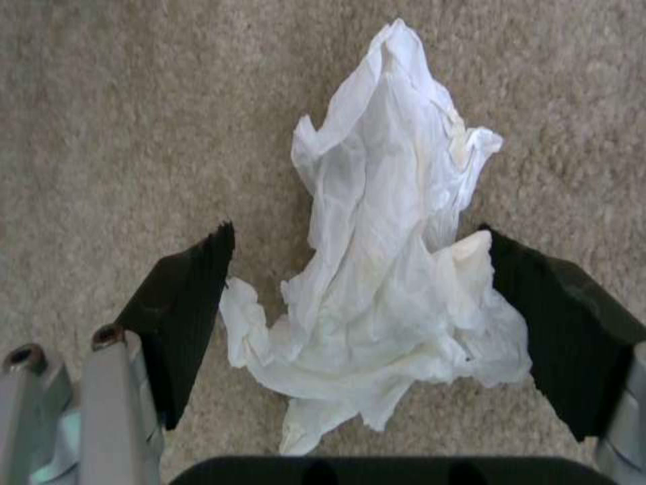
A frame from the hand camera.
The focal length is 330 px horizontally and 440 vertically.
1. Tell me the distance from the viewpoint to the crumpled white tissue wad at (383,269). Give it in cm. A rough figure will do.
about 10 centimeters
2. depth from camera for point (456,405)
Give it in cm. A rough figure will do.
about 12 centimeters
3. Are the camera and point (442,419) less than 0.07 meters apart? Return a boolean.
false
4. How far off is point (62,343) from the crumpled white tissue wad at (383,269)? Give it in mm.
about 145 millimeters
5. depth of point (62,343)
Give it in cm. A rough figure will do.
about 15 centimeters
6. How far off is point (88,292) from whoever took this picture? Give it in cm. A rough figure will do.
about 14 centimeters
